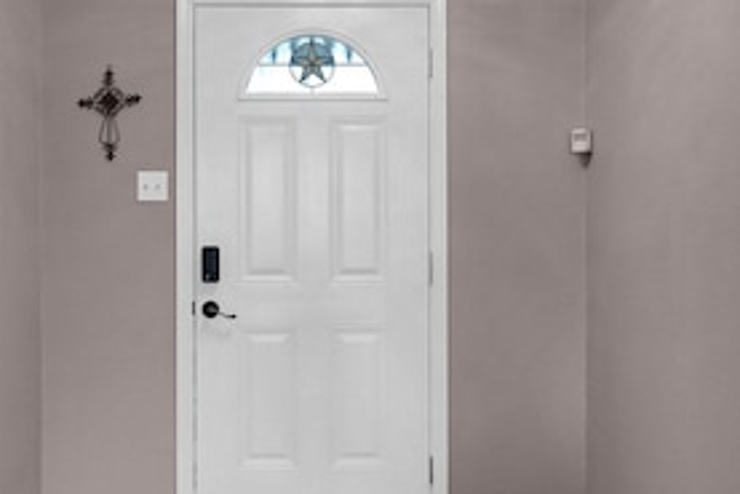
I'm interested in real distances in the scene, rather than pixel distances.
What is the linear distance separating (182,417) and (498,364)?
122cm

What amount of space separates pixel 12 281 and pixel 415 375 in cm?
152

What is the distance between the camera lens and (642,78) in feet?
8.58

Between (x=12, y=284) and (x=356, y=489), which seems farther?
(x=356, y=489)

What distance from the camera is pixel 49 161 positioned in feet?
9.72

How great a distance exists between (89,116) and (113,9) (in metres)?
0.41

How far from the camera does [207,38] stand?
3.03 metres

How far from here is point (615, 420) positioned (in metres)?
2.91

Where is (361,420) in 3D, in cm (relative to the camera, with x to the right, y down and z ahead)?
(-4, 67, 316)

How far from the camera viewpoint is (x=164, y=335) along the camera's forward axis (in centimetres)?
303

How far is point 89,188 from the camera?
2990 millimetres

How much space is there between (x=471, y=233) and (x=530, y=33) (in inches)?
31.4

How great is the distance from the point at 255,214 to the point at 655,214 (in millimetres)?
1409

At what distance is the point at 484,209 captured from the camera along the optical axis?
3146mm

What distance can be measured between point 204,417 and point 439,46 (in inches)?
66.0

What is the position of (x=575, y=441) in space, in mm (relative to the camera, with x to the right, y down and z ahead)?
(770, 742, 3206)

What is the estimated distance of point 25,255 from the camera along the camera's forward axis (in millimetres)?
2796

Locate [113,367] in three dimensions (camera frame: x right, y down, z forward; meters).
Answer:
(-0.98, 0.46, 3.02)

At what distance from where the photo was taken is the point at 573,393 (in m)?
3.20

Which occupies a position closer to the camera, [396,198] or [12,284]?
[12,284]
